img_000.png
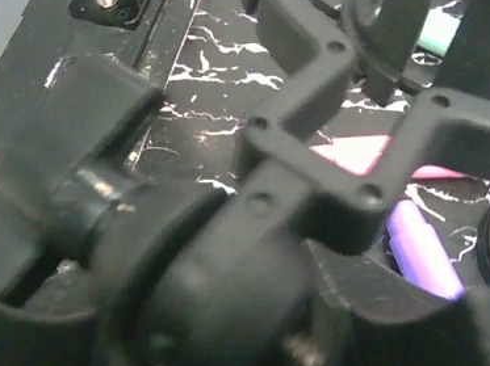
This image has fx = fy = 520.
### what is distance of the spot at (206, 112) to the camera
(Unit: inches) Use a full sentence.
The spot at (206, 112) has a depth from the camera of 16.6 inches.

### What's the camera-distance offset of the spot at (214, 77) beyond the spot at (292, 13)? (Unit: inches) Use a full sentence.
Seen from the camera, the spot at (214, 77) lies further off than the spot at (292, 13) by about 11.9 inches.

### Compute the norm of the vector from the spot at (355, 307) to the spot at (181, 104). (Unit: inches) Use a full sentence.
Measured in 3D, the distance from the spot at (355, 307) to the spot at (181, 104) is 14.6 inches.

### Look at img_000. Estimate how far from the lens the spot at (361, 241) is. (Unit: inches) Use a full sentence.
The range from the camera to the spot at (361, 241) is 4.1 inches.

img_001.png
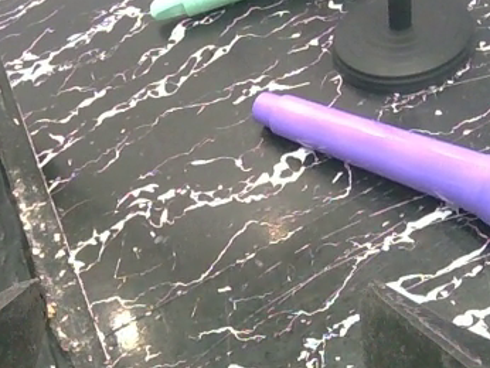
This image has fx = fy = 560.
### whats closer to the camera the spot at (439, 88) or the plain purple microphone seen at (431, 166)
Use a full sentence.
The spot at (439, 88) and the plain purple microphone seen at (431, 166) differ in depth, and the closer of them is the plain purple microphone seen at (431, 166).

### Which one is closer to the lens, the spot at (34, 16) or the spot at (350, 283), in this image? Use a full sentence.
From the camera's viewpoint, the closer of the spot at (34, 16) and the spot at (350, 283) is the spot at (350, 283).

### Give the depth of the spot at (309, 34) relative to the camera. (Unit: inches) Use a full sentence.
The spot at (309, 34) has a depth from the camera of 19.9 inches.

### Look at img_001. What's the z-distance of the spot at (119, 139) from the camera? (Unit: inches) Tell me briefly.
The depth of the spot at (119, 139) is 19.0 inches.

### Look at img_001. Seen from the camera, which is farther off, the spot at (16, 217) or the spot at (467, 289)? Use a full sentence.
Of the spot at (16, 217) and the spot at (467, 289), the more distant from the viewpoint is the spot at (16, 217).

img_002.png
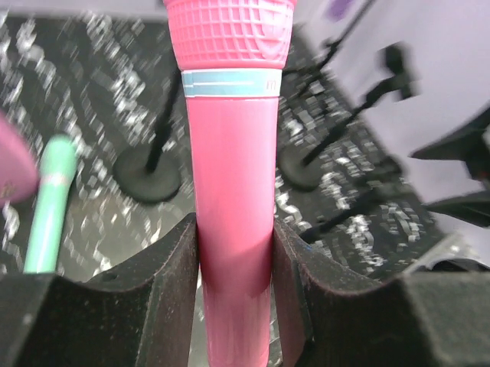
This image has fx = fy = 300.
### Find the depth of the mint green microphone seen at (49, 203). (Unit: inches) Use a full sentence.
From where the picture was taken, the mint green microphone seen at (49, 203) is about 15.0 inches away.

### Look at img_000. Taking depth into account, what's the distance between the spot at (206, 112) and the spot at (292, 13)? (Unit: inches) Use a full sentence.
Taking depth into account, the spot at (206, 112) and the spot at (292, 13) are 11.5 inches apart.

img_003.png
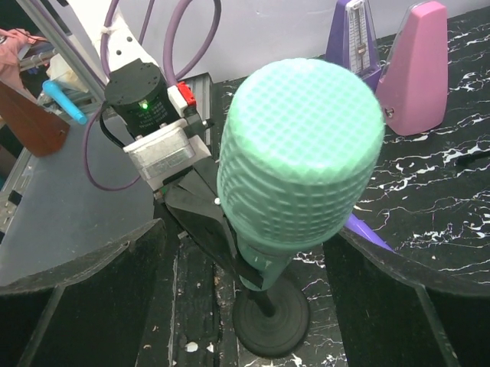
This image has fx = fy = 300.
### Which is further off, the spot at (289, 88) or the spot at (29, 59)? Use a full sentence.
Of the spot at (289, 88) and the spot at (29, 59), the more remote from the camera is the spot at (29, 59).

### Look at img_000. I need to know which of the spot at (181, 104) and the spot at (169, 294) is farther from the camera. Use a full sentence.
Of the spot at (181, 104) and the spot at (169, 294), the camera is farther from the spot at (181, 104).

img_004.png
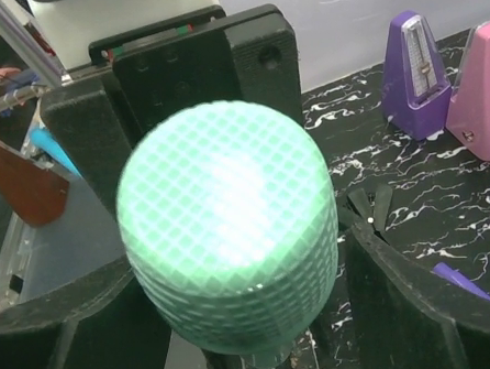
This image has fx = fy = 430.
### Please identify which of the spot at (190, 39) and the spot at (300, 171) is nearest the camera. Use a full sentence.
Out of the spot at (190, 39) and the spot at (300, 171), closest to the camera is the spot at (300, 171).

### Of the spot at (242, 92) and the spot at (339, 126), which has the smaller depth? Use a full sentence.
In this photo, of the spot at (242, 92) and the spot at (339, 126), the one closer to the camera is the spot at (242, 92).

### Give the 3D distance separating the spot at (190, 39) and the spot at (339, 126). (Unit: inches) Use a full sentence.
The spot at (190, 39) and the spot at (339, 126) sit about 27.6 inches from each other.

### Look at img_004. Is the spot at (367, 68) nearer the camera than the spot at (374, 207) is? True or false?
False.

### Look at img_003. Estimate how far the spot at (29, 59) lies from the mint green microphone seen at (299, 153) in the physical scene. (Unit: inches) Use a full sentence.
The real-world distance between the mint green microphone seen at (299, 153) and the spot at (29, 59) is approximately 57.0 inches.

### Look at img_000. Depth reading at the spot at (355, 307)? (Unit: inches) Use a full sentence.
From the look of it, the spot at (355, 307) is 2.8 inches from the camera.

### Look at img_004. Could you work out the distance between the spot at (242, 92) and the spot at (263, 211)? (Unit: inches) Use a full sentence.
The real-world distance between the spot at (242, 92) and the spot at (263, 211) is approximately 3.3 inches.

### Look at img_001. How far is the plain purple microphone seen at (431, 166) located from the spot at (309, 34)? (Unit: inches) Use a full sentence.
distance from the plain purple microphone seen at (431, 166) to the spot at (309, 34) is roughly 8.1 inches

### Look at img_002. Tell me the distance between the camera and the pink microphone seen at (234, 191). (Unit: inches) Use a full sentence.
The depth of the pink microphone seen at (234, 191) is 4.4 inches.

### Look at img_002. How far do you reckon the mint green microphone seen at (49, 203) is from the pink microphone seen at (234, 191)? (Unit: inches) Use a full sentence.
As the crow flies, the mint green microphone seen at (49, 203) to the pink microphone seen at (234, 191) is 14.2 inches.

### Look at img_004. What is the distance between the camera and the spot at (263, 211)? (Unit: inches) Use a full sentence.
The spot at (263, 211) has a depth from the camera of 2.7 inches.

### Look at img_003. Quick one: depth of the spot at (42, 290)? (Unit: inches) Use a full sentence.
In camera coordinates, the spot at (42, 290) has a depth of 2.5 inches.

